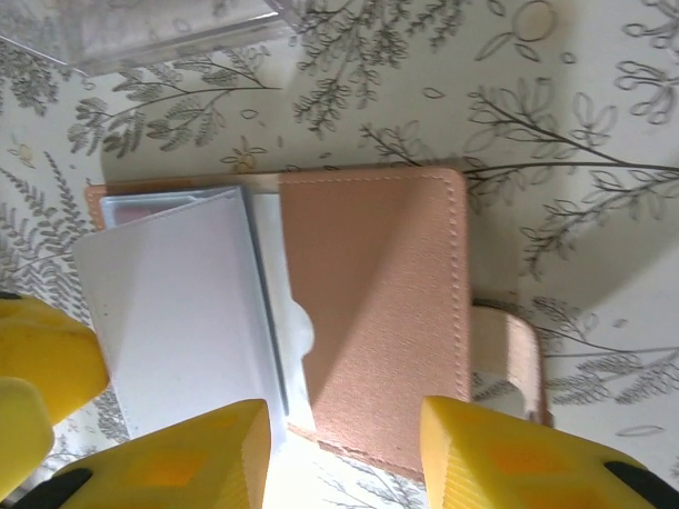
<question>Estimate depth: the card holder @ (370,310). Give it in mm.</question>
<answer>132 mm</answer>
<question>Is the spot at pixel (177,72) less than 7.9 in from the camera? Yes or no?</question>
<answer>Yes</answer>
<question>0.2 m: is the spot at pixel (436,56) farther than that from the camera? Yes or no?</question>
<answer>No</answer>
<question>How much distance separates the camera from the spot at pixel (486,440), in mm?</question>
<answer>71 mm</answer>
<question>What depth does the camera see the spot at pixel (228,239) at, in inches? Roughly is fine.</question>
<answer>5 in</answer>
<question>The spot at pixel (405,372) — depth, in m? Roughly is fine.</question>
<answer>0.13 m</answer>
